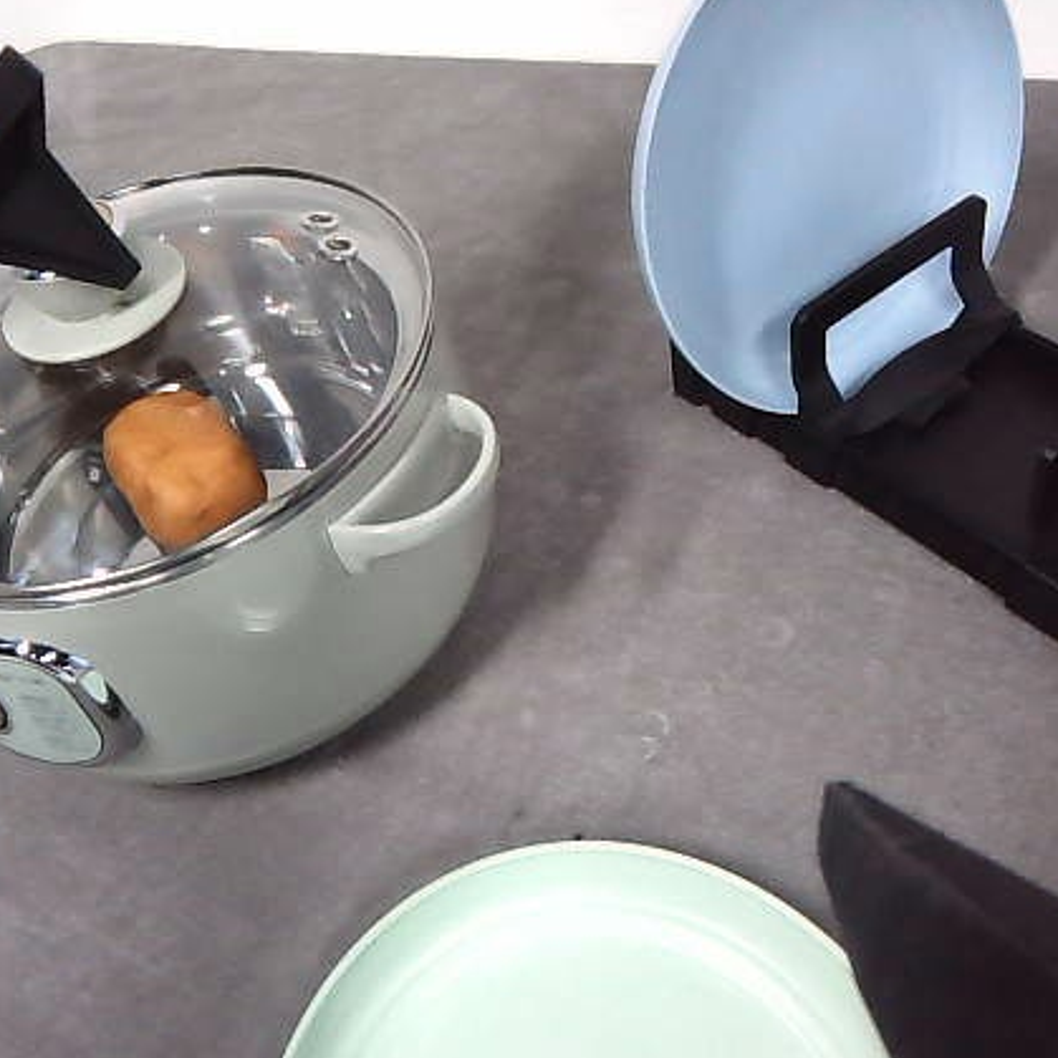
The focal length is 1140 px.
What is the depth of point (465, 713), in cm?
46.2
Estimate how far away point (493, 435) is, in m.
0.39
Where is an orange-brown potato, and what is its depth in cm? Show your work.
Location: (185, 470)
Opposite edges: (127, 496), (234, 429)
Apparent size = √((234 - 127)² + (496 - 429)²) = 126 px
Physical size ≈ 5.2 cm
Distance = focal length · physical size / apparent size = 1140 · 5.2 / 126 = 47.0 cm
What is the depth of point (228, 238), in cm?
49.8
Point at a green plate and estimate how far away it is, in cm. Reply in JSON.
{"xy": [566, 1001], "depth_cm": 37.2}
